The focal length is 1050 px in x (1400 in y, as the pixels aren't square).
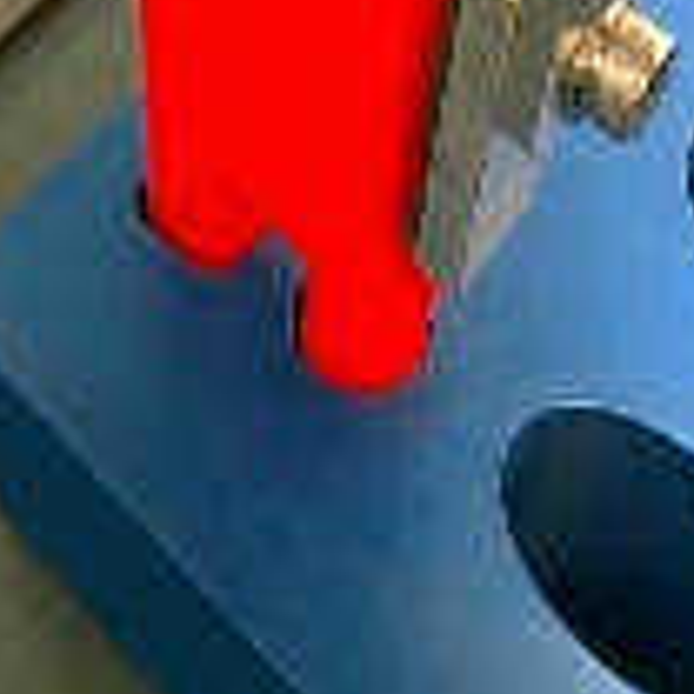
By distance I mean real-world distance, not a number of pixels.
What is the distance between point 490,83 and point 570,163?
0.252 feet

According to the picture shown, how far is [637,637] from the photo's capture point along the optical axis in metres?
0.193

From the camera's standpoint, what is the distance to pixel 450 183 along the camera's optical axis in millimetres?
129

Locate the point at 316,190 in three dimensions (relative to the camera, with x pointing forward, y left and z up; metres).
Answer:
(0.145, 0.004, 0.016)

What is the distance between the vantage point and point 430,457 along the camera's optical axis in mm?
162

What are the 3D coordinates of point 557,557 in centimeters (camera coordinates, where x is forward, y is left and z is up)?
(19.0, -3.6, -2.7)

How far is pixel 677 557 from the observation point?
0.178 meters

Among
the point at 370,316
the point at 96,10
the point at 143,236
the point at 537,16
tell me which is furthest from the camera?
the point at 96,10

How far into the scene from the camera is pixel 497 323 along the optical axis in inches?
6.83

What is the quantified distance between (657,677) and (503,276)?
2.44 inches

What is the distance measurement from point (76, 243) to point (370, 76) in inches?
2.86

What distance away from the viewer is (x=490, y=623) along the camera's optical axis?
15.1 centimetres

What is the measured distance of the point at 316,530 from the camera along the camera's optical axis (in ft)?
0.513

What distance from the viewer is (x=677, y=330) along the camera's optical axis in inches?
6.89

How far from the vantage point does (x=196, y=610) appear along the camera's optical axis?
6.20 inches

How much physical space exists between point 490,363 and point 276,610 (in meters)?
0.046

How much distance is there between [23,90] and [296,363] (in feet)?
0.455

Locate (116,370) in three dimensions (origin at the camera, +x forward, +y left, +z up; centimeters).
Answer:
(16.8, 3.8, -0.3)

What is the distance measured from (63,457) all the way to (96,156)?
0.045 meters

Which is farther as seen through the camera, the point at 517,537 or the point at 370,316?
the point at 517,537

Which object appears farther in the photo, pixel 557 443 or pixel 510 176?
pixel 557 443

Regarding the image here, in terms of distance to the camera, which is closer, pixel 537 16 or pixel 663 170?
pixel 537 16

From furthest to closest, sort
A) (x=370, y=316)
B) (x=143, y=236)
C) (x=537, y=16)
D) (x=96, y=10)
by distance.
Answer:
1. (x=96, y=10)
2. (x=143, y=236)
3. (x=370, y=316)
4. (x=537, y=16)
